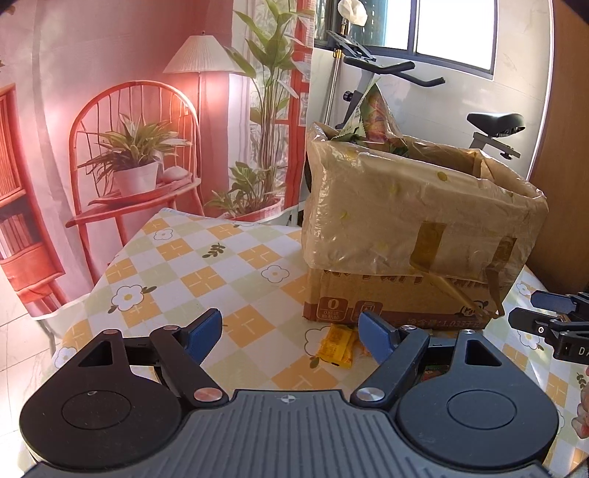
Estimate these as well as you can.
* **width of the small yellow snack packet in scene:** 4.1cm
